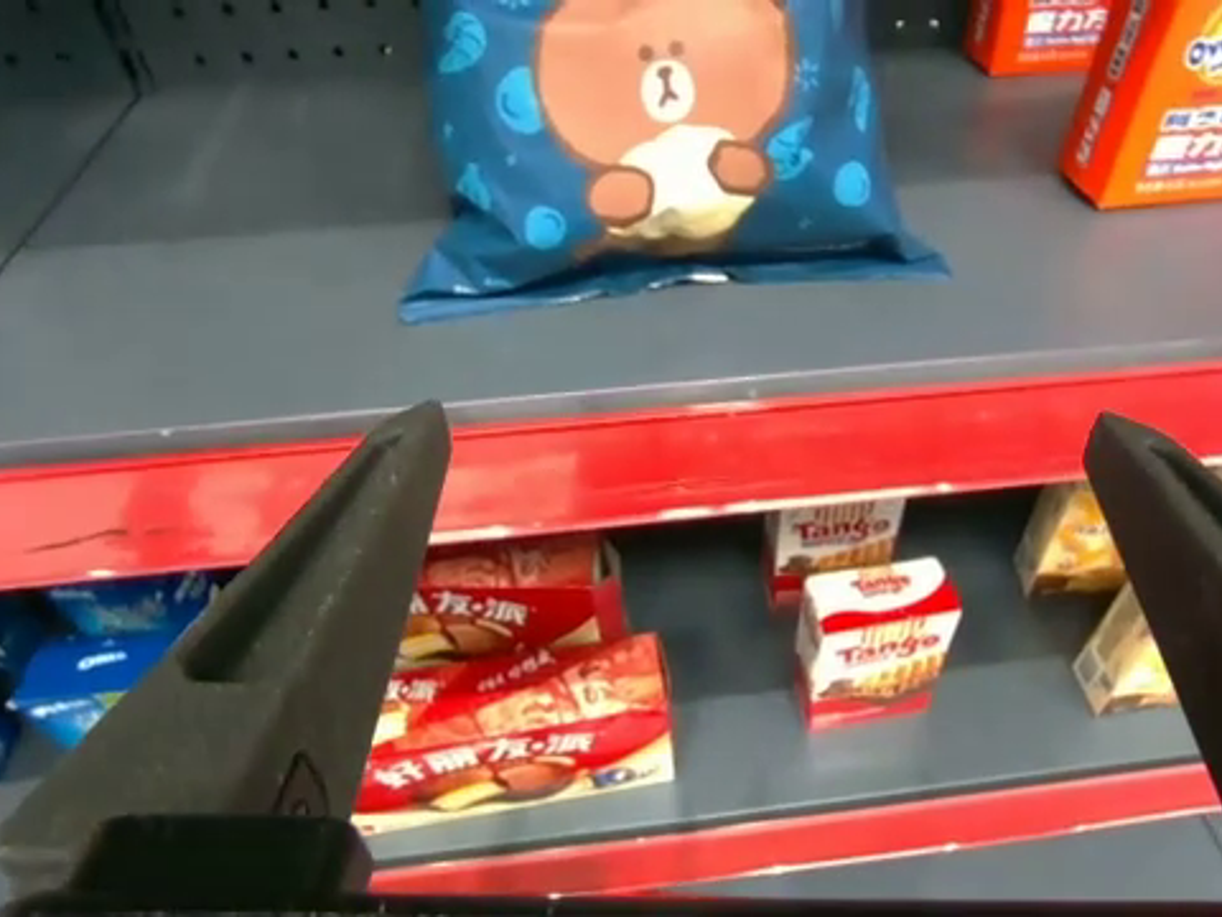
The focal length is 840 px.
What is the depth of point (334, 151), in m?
0.40
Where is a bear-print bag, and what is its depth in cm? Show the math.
Position in the image: (658, 126)
Endpoints: (446, 160), (884, 160)
Span in the image = 884 - 446 = 438 px
True span ~ 15.7 cm
Distance = focal length * true span / span in the image = 840 * 15.7 / 438 = 30.1 cm
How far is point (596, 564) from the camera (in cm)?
58.4
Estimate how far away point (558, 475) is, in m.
0.29
